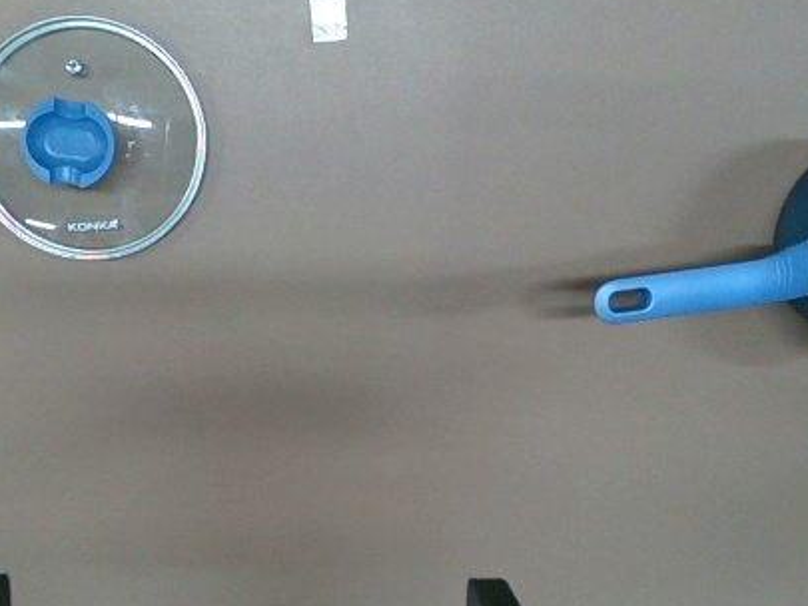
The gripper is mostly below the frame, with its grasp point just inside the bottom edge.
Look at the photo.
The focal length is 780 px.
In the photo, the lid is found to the left of the gripper.
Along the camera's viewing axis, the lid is 51.2 cm out.
